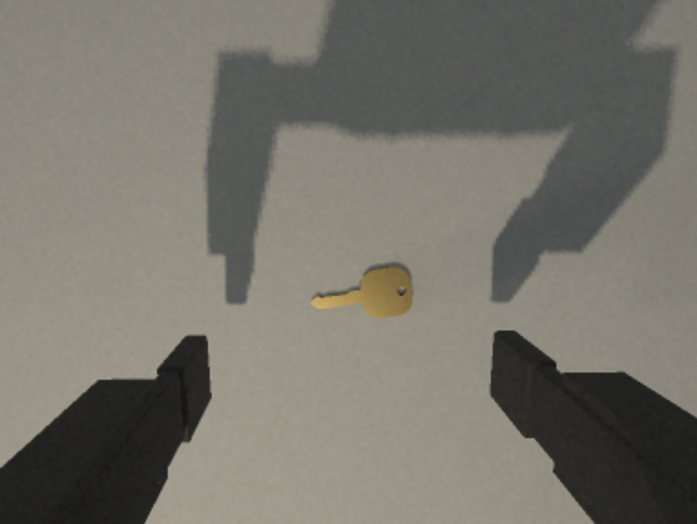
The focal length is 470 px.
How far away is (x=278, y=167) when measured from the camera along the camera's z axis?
197mm

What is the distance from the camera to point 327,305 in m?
0.203

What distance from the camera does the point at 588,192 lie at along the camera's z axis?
20.5cm

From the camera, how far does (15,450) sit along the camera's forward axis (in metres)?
0.206

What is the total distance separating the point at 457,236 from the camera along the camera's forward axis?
8.06 inches

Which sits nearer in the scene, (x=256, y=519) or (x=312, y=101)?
(x=312, y=101)

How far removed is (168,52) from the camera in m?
0.190

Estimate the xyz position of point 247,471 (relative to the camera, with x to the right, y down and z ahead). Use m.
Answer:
(-0.048, 0.099, 0.213)

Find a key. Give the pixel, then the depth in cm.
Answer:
(374, 294), 20.3 cm

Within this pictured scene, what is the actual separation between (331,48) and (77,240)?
0.135 m

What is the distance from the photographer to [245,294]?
0.203 m

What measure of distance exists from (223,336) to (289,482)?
0.076m

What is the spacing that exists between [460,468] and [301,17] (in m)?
0.209

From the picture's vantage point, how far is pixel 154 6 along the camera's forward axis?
18.8 centimetres

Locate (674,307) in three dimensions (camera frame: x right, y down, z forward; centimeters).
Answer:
(14.2, 2.0, 21.3)

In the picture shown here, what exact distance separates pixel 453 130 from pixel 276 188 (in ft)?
0.255
